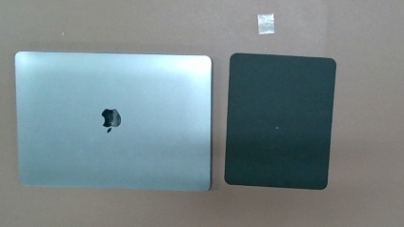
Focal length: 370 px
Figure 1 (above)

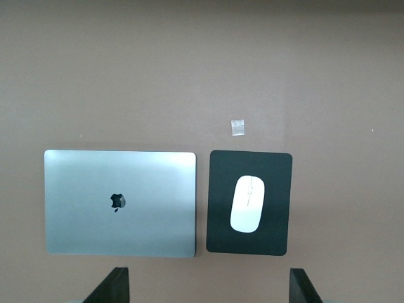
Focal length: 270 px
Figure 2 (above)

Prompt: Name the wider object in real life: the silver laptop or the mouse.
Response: silver laptop

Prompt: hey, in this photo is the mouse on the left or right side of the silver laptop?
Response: right

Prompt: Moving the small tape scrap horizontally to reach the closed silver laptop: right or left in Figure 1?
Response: left

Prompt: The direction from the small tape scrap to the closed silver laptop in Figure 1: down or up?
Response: down

